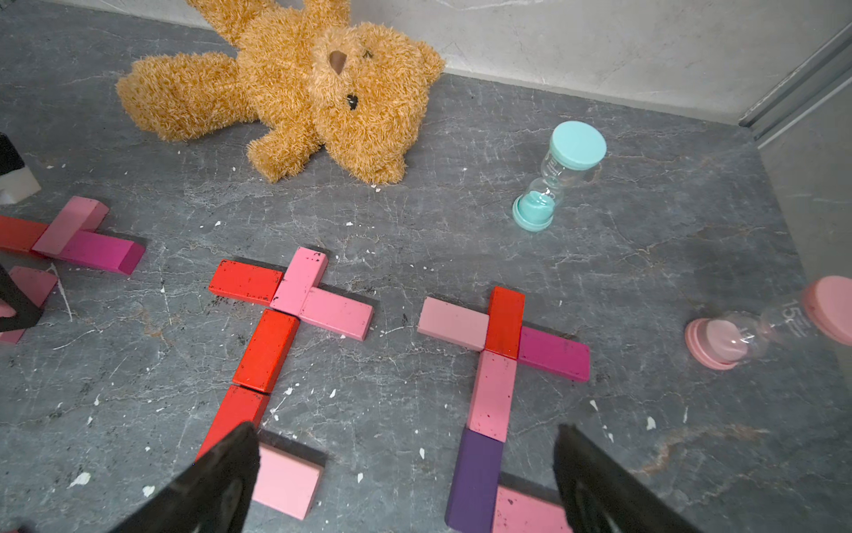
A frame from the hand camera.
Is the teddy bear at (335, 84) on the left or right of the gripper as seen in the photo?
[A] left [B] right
A
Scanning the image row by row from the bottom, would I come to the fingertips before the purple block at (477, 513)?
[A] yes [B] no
B
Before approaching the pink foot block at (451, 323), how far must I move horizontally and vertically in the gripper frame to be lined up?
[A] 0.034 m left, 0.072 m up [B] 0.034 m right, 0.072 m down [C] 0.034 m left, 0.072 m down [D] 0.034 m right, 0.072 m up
B
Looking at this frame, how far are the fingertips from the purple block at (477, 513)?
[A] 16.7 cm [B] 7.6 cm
A
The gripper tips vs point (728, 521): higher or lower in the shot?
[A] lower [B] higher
B
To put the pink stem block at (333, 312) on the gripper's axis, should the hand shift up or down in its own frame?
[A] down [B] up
A
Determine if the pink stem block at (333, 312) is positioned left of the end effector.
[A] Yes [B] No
A
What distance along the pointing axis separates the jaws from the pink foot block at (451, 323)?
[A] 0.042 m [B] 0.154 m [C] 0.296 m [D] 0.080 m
B
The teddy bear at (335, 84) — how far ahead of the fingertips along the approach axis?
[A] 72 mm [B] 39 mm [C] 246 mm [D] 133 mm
C
